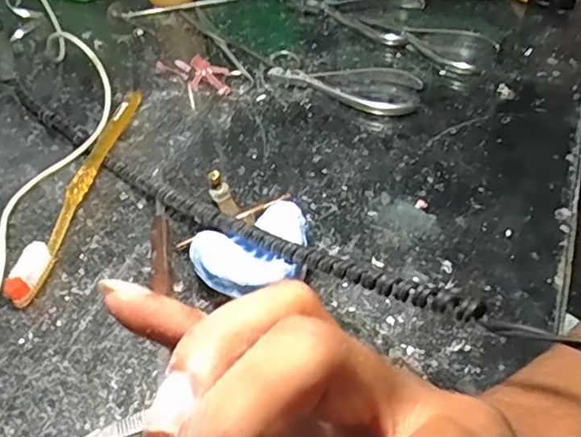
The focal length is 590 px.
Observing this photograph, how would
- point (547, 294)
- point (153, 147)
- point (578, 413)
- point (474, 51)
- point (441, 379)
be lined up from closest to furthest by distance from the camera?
1. point (578, 413)
2. point (441, 379)
3. point (547, 294)
4. point (153, 147)
5. point (474, 51)

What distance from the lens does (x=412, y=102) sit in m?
0.464

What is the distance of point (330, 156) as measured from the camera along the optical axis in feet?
1.396

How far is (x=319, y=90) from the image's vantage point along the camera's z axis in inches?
18.67

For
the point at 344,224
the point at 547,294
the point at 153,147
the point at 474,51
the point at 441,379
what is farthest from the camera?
the point at 474,51

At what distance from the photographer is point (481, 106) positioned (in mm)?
462

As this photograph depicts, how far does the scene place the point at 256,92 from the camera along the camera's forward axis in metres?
0.479

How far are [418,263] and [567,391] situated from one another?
0.140m

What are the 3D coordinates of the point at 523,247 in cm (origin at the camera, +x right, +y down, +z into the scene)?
(14.6, 1.8, 36.6)

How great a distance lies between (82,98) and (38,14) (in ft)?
0.475

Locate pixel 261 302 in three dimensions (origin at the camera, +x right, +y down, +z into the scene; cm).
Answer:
(-0.7, 2.1, 14.6)

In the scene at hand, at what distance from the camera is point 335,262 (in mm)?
284

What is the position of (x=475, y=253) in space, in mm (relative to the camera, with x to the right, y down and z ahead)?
(115, 22, 363)

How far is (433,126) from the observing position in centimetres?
44.9

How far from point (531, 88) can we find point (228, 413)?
17.48 inches

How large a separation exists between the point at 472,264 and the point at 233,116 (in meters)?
0.215

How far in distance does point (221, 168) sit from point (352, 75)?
0.144 metres

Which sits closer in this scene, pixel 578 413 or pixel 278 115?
pixel 578 413

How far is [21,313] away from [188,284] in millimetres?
97

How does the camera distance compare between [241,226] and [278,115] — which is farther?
[278,115]

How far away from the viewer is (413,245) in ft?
1.207

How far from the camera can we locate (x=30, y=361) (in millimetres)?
323

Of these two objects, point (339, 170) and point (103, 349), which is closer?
point (103, 349)
